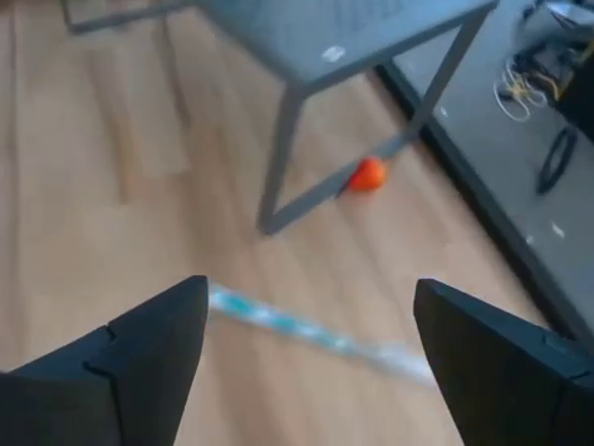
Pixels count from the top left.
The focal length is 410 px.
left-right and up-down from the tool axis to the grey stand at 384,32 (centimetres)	right by 5.4, then up by 7.8
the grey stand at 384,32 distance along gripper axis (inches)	7.2
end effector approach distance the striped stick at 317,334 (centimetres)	14.8
